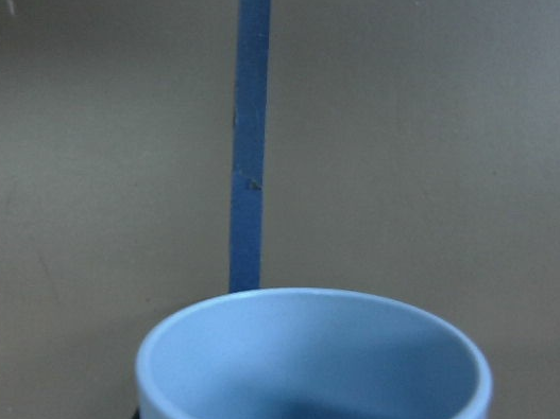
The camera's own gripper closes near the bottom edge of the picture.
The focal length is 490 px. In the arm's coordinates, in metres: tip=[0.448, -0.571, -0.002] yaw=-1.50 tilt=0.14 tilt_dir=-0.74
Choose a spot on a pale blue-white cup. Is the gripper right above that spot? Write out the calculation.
Pale blue-white cup: pixel (269, 385)
Going straight down, the gripper lands at: (295, 405)
Error right in the picture: about -0.009 m
Error up in the picture: about 0.008 m
Picture right, in the arm's axes = (cos(yaw), sin(yaw)) = (cos(-1.50), sin(-1.50)) = (0.071, -0.997)
Picture up, in the arm's axes = (-sin(yaw), cos(yaw)) = (0.997, 0.071)
Move = error right * picture right + error up * picture up = -0.009 * (0.071, -0.997) + 0.008 * (0.997, 0.071) = (0.007, 0.010) m
New position = tip + move = (0.448, -0.571) + (0.007, 0.010) = (0.455, -0.561) m
Length of the move = sqrt(0.007^2 + 0.010^2) = 0.012 m
Lined up (within 0.02 m)? 0.012 < 0.02, so yes
